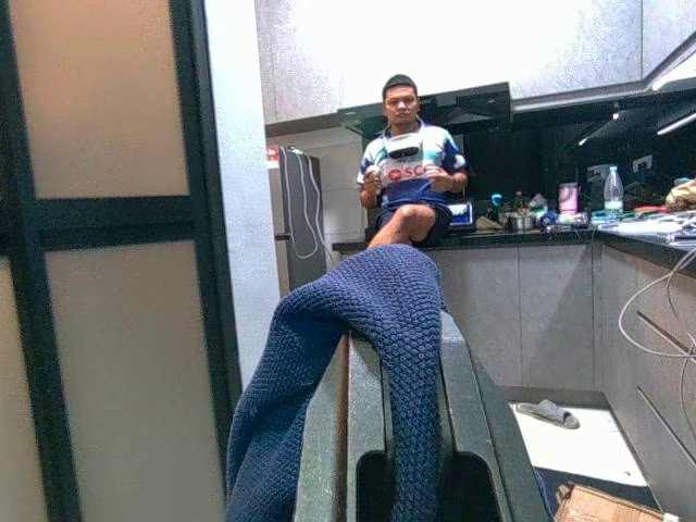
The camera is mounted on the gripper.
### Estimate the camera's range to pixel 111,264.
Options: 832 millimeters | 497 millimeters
832 millimeters

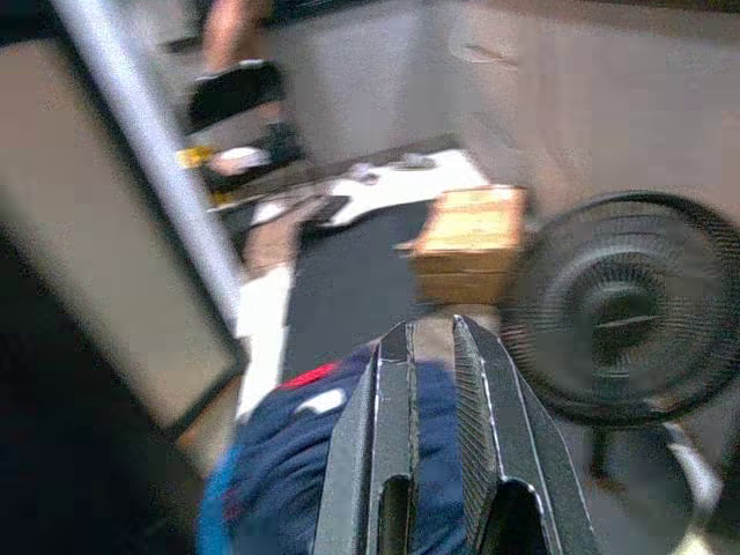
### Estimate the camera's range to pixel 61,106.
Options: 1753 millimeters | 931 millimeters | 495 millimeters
931 millimeters

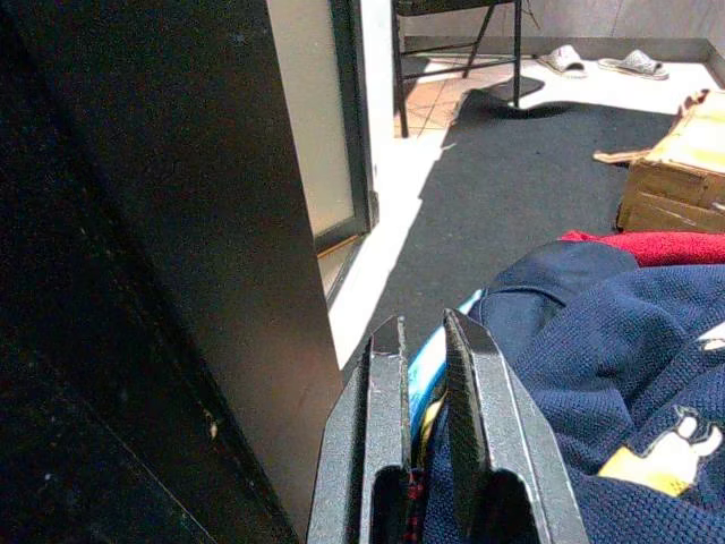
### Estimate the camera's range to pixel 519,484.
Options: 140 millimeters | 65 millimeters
65 millimeters

